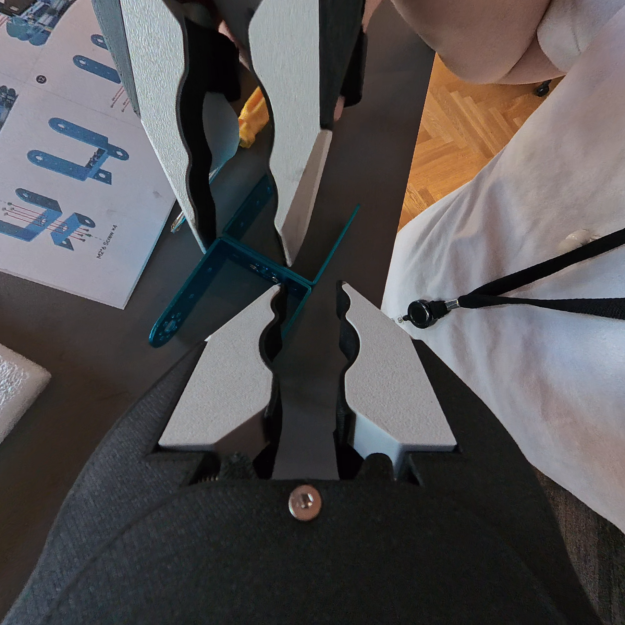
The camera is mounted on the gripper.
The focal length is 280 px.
> is the printed instruction sheet @ x=56, y=159 further away than 10cm from cam
Yes or no?
yes
> Need depth of the wooden floor @ x=458, y=124 from the camera. (Unit: cm) A rough figure will do. Tell me briefly.
Roughly 179cm from the viewpoint.
> In this picture, how far from the camera is the dark grey table @ x=73, y=337? (Unit: cm) A rough figure will do. Tell me briefly.
15cm.
> is the camera less than 40cm away from the white shirt @ x=519, y=373
Yes or no?
yes
> For my depth test, please say which of the yellow-handled screwdriver @ x=252, y=120 and the spot at pixel x=617, y=542 is the farther object. Answer in a sentence.
The spot at pixel x=617, y=542, it's more distant.
> Tell me how far into the scene the spot at pixel x=221, y=368 sits, measured from the camera. (Unit: cm) A rough figure will do. Tell me briefly.
About 8cm from the camera.
